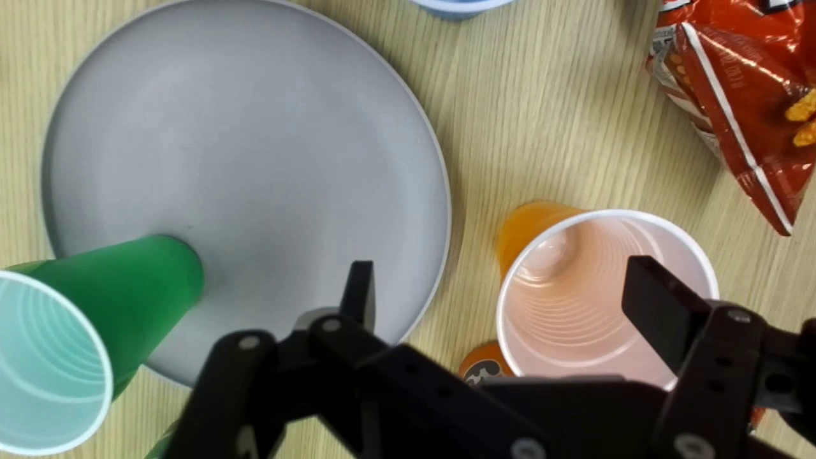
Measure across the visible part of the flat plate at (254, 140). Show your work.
True span ~ 26.5 cm
Edges: (46, 222), (437, 141)
Span in pixels = sqrt((437 - 46)**2 + (222 - 141)**2) = 399 px
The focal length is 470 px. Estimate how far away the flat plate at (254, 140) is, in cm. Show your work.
Distance from the camera = focal length * true span / span in pixels = 470 * 26.5 / 399 = 31.2 cm
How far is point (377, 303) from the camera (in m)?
0.326
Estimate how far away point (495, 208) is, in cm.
31.2
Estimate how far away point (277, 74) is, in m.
0.295
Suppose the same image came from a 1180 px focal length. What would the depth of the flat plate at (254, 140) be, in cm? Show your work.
Distance from the camera = focal length * true span / span in pixels = 1180 * 26.5 / 399 = 78.4 cm
